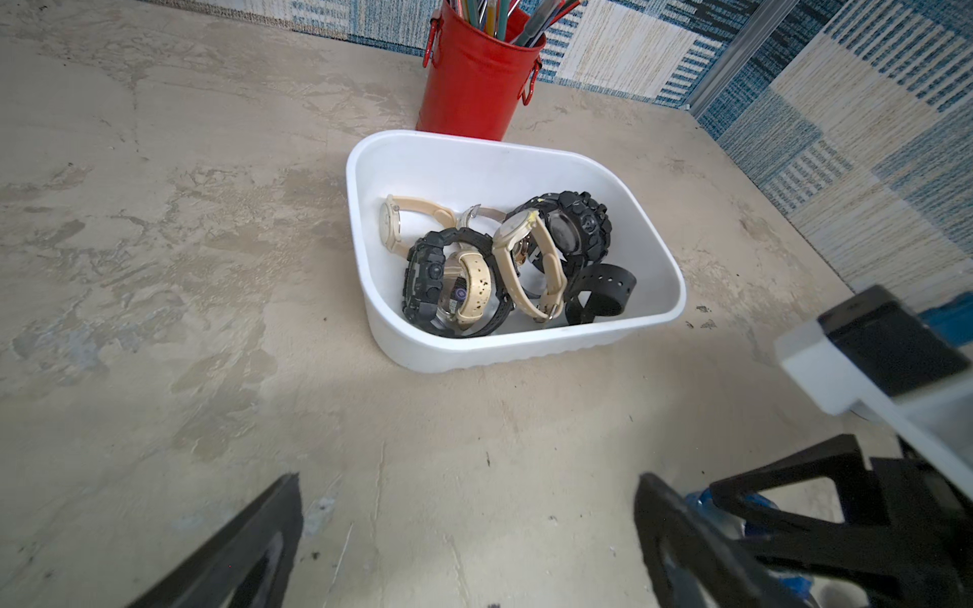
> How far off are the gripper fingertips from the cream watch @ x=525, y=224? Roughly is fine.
Approx. 17 cm
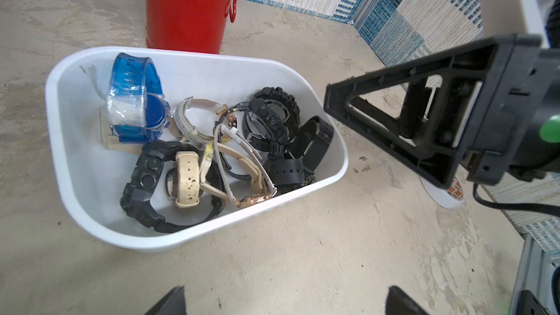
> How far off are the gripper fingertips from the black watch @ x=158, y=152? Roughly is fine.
Approx. 13 cm
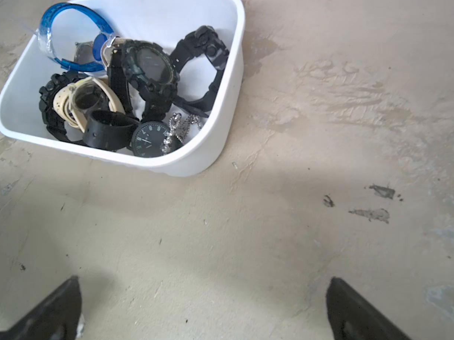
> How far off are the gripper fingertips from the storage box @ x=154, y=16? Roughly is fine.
Approx. 26 cm
